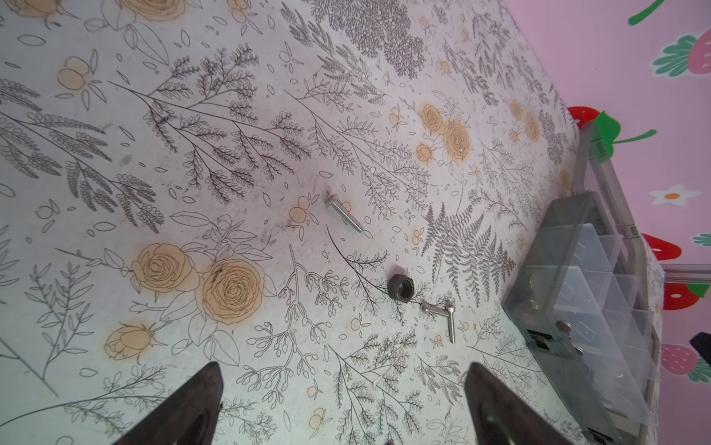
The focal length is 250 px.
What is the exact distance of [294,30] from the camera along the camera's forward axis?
19.6 cm

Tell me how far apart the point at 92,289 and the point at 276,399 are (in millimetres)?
123

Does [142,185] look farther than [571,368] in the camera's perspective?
No

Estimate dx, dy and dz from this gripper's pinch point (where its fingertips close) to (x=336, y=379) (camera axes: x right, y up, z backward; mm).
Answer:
(-9, -56, -95)

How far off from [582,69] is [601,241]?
0.253 meters

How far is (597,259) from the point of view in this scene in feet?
0.976

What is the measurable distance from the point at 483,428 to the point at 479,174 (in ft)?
0.866

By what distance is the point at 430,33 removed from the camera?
0.270 meters

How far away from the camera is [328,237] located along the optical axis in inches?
7.74

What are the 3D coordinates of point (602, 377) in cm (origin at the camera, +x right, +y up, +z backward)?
(31.5, -16.9, -30.6)

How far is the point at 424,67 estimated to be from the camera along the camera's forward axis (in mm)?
261

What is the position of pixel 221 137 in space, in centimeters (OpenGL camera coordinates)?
(-8.4, 5.8, -16.6)

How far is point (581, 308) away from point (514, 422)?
308mm

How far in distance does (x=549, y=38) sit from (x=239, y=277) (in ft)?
1.679

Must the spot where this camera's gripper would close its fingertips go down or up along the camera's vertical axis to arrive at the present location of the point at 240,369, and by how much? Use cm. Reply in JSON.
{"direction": "down", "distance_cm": 3.4}

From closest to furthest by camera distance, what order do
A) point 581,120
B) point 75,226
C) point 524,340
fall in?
point 75,226
point 524,340
point 581,120

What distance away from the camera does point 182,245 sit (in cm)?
15.1

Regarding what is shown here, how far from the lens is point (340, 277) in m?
0.198

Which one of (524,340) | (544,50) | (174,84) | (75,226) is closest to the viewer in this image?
(75,226)

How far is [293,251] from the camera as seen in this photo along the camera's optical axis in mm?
183

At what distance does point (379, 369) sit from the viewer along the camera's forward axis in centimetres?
20.7

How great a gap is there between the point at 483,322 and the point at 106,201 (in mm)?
330

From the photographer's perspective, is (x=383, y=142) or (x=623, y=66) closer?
(x=383, y=142)

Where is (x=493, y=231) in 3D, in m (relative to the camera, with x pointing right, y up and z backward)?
(0.173, -0.002, -0.294)

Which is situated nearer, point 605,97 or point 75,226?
point 75,226

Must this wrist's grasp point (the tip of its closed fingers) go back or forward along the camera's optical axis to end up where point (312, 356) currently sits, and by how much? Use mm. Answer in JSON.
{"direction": "forward", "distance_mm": 88}

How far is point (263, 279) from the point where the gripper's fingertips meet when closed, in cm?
9.8
